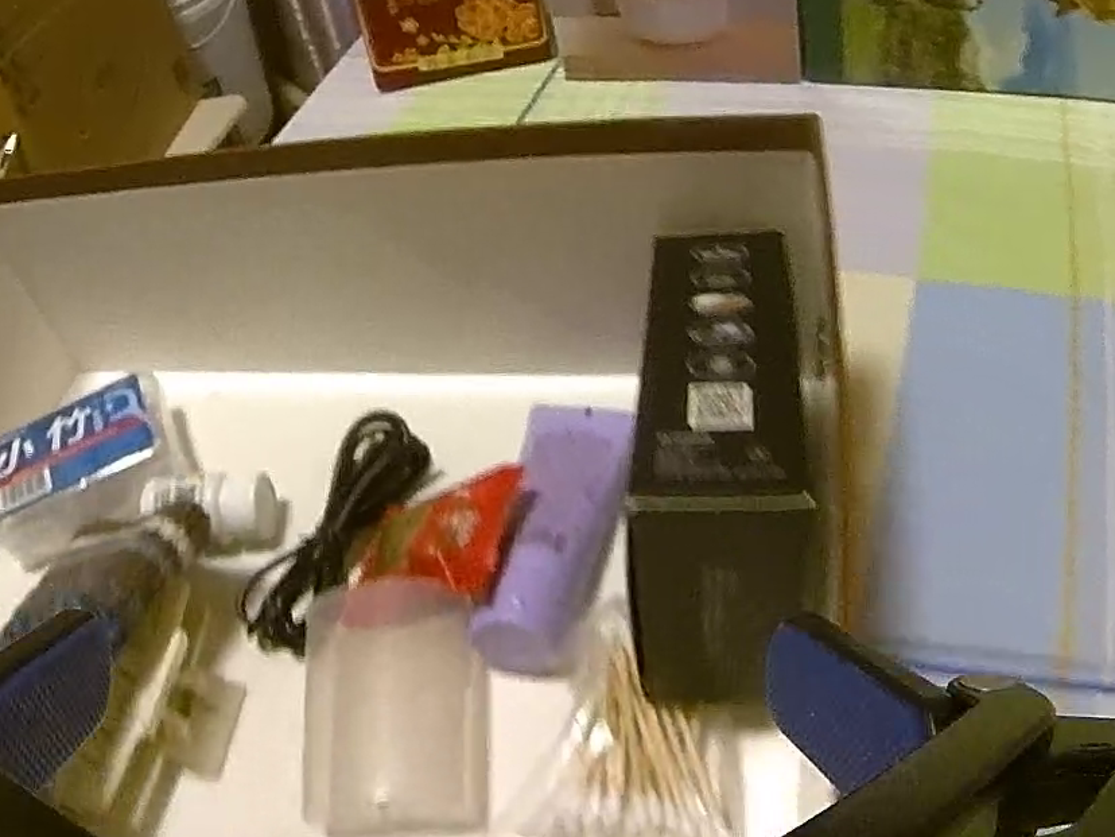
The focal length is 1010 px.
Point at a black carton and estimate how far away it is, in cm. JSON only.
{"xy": [722, 477], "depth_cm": 22.5}
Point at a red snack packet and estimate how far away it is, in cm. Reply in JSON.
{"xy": [453, 538], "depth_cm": 30.9}
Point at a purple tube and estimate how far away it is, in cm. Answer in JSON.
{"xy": [572, 458], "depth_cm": 35.0}
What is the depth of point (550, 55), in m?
0.564
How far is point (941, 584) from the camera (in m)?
0.292
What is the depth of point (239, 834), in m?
0.292
